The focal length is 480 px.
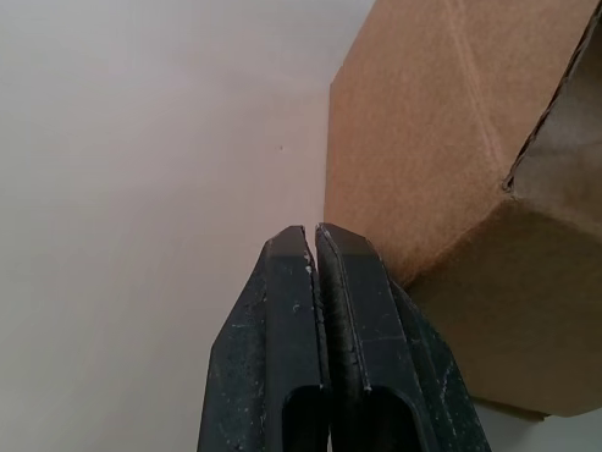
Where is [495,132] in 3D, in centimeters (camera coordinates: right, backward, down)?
(2.7, -6.9, -1.3)

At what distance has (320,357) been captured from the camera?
0.203 ft

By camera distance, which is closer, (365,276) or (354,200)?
(365,276)

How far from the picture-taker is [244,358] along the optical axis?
0.063m

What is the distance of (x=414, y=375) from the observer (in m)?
0.062

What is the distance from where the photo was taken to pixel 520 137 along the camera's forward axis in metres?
0.064

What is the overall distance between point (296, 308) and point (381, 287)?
13mm

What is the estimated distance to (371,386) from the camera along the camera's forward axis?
0.059 meters

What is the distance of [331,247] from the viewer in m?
0.075

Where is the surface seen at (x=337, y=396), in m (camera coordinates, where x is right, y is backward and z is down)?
(0.005, -0.063, 0.022)

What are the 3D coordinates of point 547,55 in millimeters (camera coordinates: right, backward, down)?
(33, -65, -23)

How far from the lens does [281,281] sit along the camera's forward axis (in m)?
0.071

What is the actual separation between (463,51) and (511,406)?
0.078m

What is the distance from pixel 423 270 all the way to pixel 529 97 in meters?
0.029

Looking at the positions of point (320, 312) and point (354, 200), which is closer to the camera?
point (320, 312)

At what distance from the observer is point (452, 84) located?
84 mm

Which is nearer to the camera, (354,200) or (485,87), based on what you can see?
(485,87)

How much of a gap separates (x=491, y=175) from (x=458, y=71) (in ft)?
0.084

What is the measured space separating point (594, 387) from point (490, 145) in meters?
0.062

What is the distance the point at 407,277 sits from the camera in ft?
0.259
